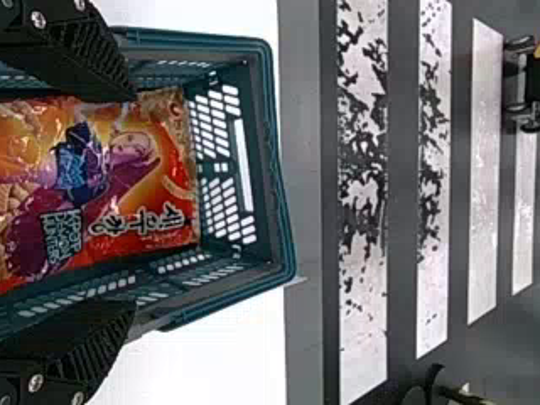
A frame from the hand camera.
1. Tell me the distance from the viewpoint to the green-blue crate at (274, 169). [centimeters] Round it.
31
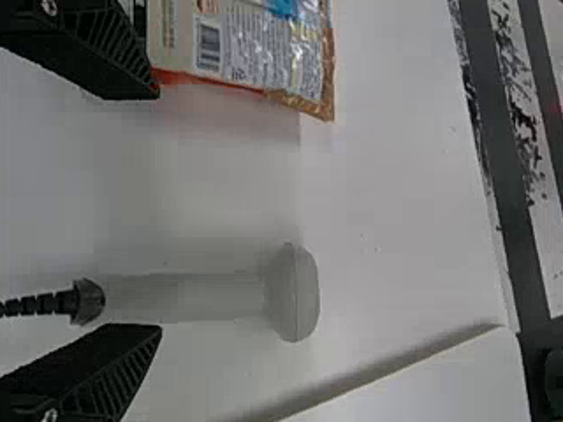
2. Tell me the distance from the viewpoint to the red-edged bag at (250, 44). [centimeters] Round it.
28
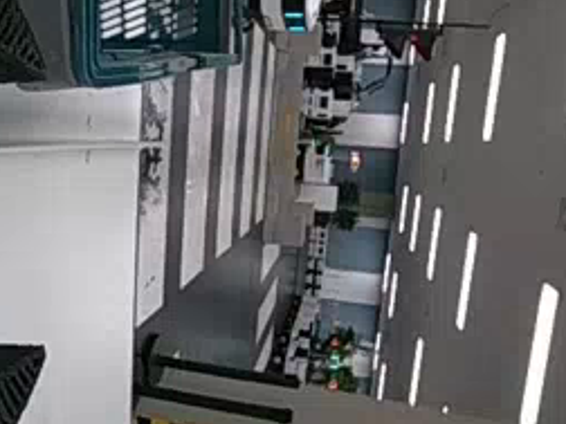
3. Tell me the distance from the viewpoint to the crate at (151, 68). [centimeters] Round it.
28
